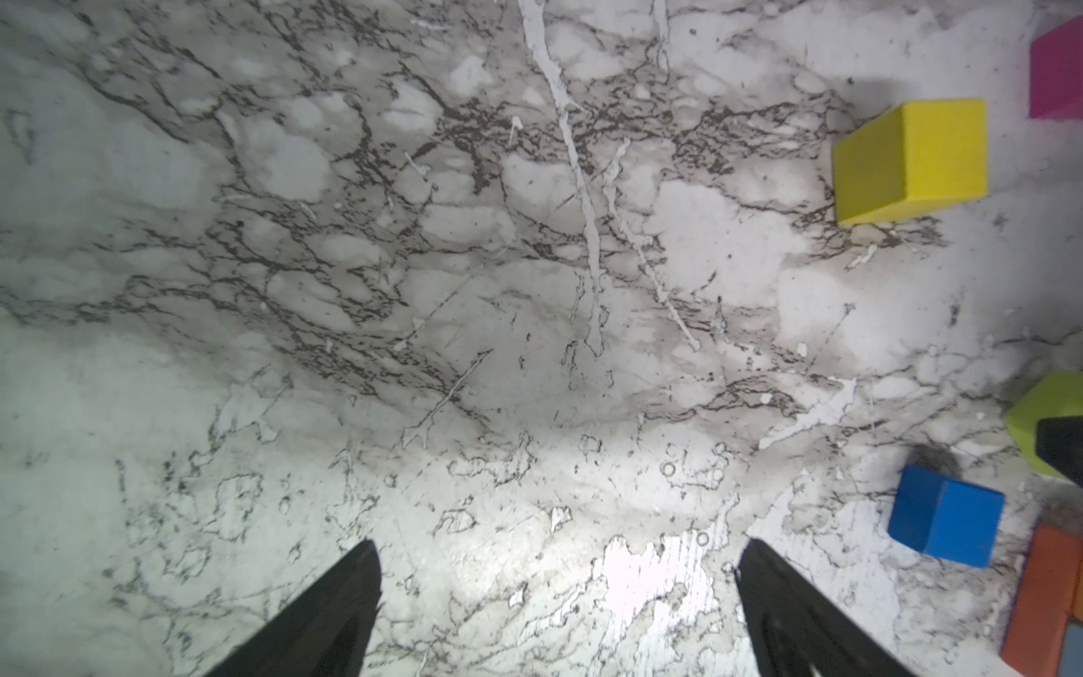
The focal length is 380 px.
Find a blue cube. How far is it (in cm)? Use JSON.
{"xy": [945, 513], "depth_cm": 14.6}
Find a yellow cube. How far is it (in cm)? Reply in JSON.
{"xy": [911, 163], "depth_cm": 12.4}
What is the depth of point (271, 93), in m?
0.130
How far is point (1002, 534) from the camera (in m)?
0.168
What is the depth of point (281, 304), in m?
0.134
